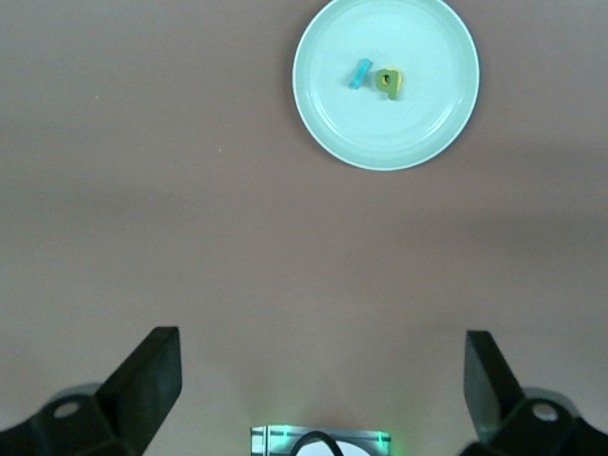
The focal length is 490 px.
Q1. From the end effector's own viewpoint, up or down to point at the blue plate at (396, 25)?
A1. Move up in the image.

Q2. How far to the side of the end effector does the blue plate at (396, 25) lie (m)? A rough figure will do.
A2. Best guess: 0.05 m to the right.

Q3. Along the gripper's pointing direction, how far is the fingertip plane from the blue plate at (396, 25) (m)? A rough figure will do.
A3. The blue plate at (396, 25): 0.38 m.

